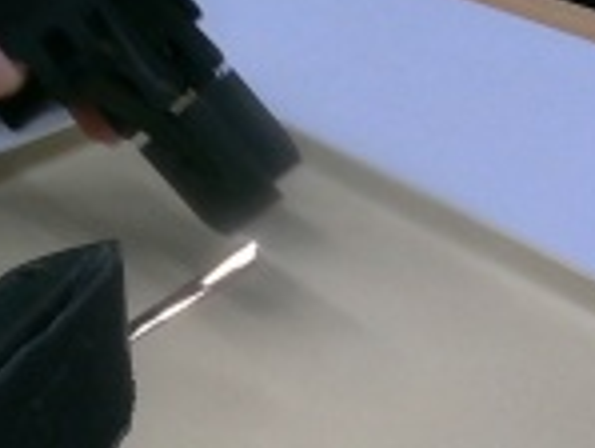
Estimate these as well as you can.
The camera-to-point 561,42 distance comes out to 500 millimetres.
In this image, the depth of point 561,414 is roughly 261 millimetres.
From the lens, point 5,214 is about 352 millimetres away.
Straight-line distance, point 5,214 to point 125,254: 56 millimetres.
